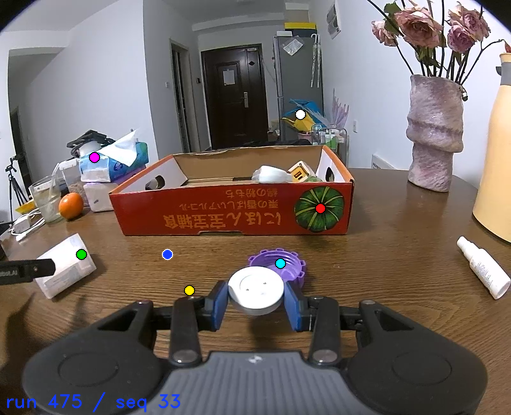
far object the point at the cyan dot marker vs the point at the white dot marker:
the point at the white dot marker
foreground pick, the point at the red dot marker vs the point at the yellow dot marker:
the point at the yellow dot marker
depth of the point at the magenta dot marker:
37.6 cm
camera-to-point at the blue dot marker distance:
28.1 cm
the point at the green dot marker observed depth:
23.3 cm
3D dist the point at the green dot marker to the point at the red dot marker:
29.7 cm
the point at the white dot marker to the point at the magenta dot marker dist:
248.8 cm
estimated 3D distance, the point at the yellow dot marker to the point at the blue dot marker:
7.7 cm
